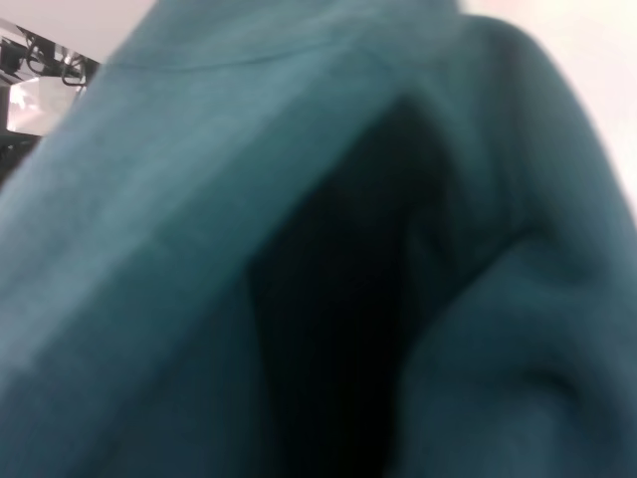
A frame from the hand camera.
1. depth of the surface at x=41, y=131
60.9 in.
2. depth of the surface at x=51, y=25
23.4 in.
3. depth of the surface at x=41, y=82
62.1 in.
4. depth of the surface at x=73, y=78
59.1 in.
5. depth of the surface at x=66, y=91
61.4 in.
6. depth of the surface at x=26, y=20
23.0 in.
